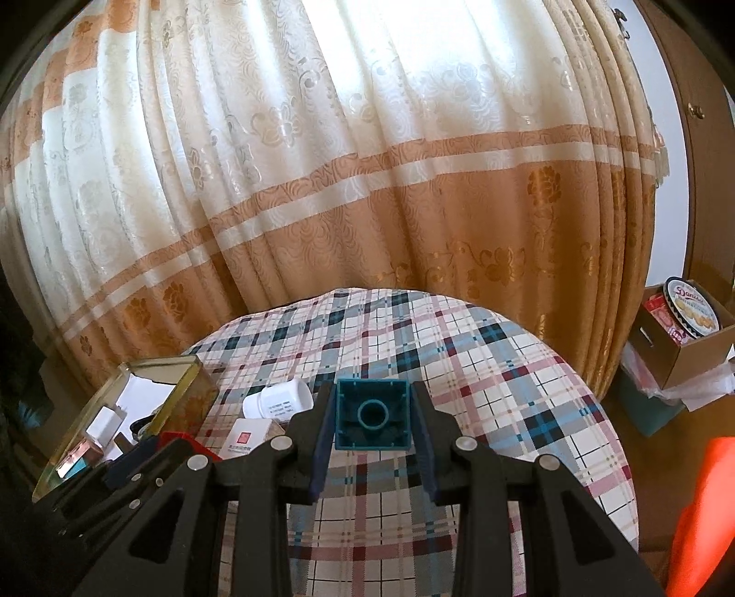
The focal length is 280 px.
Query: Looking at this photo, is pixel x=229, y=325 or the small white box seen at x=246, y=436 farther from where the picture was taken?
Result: Pixel x=229, y=325.
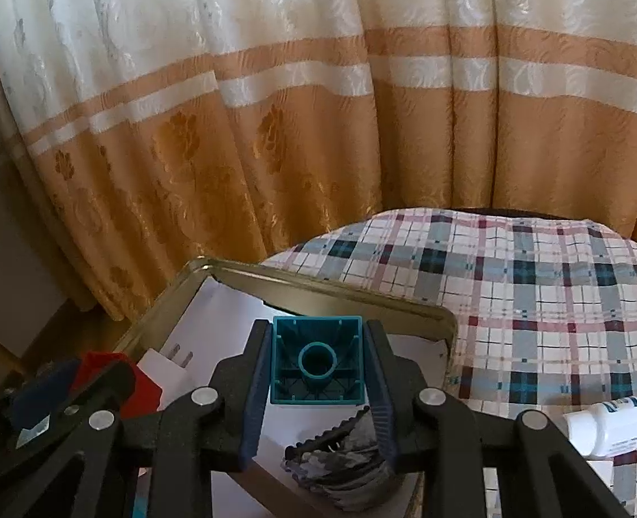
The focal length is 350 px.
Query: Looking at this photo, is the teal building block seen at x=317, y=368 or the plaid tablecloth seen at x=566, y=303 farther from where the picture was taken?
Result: The plaid tablecloth.
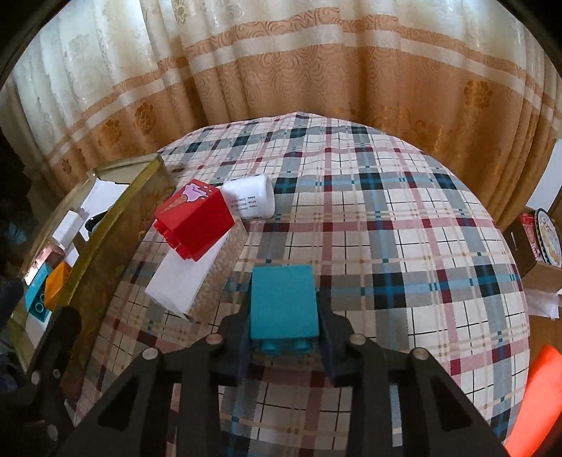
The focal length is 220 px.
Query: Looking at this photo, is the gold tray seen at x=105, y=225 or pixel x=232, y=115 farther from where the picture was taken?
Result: Pixel x=232, y=115.
